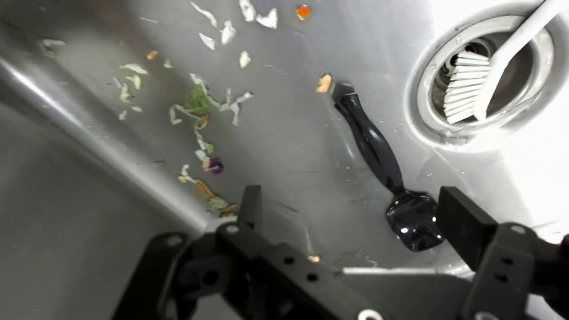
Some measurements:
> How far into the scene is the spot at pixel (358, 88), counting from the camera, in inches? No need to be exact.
11 inches.
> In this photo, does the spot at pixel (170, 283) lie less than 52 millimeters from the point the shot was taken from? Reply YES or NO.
NO.
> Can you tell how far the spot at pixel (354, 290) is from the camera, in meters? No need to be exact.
0.08 meters.
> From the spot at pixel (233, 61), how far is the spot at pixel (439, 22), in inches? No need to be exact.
6 inches.
